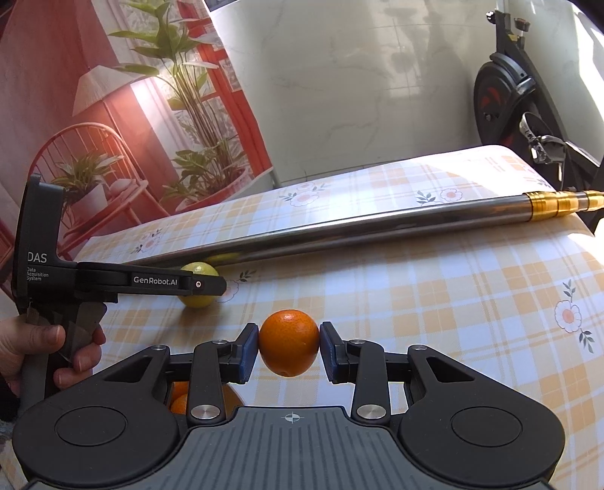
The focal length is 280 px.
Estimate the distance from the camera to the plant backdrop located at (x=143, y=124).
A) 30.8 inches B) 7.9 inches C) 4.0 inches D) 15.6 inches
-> A
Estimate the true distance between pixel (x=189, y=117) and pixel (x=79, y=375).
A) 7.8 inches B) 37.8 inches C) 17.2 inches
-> B
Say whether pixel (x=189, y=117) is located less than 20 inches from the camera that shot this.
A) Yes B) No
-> B
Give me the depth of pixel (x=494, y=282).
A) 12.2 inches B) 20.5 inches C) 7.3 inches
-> C
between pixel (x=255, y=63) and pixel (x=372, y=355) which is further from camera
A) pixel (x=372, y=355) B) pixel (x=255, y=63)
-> B
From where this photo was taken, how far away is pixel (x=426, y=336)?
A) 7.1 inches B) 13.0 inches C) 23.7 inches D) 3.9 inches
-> A
